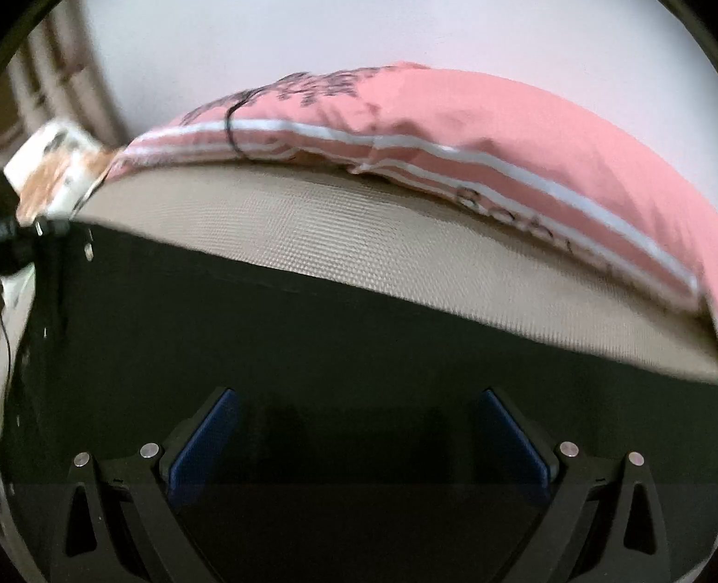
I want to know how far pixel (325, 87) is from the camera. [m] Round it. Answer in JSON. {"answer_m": 0.16}
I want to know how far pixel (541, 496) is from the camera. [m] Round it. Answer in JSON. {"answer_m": 0.05}
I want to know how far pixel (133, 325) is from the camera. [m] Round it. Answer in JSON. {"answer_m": 0.14}
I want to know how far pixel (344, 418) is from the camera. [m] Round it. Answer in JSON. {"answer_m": 0.11}
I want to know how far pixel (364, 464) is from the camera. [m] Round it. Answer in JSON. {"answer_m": 0.10}
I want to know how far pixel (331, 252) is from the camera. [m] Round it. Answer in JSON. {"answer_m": 0.16}
